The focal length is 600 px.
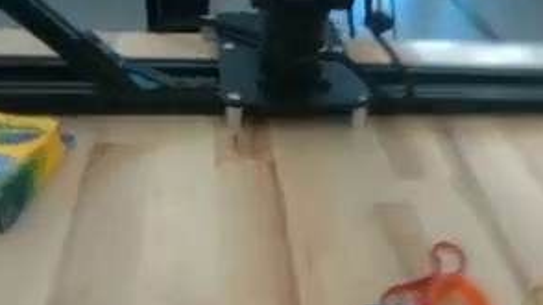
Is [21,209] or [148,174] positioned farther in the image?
[148,174]

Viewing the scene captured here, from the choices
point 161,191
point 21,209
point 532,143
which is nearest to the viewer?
point 21,209

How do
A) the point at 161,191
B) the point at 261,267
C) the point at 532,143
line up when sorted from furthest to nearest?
the point at 532,143, the point at 161,191, the point at 261,267

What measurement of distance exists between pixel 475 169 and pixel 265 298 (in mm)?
225

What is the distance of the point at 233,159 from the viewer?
0.47 meters

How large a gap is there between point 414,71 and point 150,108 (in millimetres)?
247

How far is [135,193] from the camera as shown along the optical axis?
0.42m

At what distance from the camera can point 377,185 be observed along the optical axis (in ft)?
1.45

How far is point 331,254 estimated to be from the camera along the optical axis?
0.37m

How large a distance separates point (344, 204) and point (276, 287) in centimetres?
9.8

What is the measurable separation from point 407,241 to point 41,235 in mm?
231

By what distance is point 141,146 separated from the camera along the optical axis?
0.48 metres

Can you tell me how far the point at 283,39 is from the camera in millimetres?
502

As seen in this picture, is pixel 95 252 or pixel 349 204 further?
pixel 349 204

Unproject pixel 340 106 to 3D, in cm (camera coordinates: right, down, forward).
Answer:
(6.0, -3.8, 51.1)

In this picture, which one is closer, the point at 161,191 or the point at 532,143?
the point at 161,191

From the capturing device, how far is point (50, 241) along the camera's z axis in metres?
0.38

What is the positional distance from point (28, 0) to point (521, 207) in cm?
39.1

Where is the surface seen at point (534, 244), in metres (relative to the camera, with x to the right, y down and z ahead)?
(0.180, 0.062, 0.387)

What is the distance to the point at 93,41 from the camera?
496 mm

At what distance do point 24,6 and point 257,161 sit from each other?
0.20 meters

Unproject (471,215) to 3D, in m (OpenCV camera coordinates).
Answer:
(0.144, 0.045, 0.415)

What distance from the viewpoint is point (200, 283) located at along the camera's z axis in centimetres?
34.9
